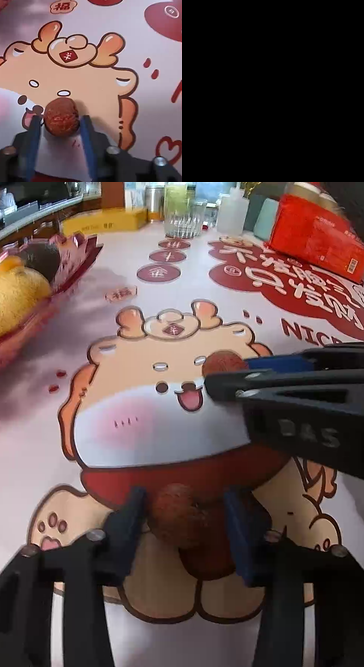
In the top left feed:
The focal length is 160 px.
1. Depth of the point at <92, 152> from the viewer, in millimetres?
85 mm.
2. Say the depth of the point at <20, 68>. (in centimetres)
15.5 cm.
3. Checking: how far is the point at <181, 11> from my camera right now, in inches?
8.0 in.
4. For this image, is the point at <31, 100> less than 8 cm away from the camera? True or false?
False.
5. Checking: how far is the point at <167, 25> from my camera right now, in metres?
0.186 m.
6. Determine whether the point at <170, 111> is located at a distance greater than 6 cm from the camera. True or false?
True.
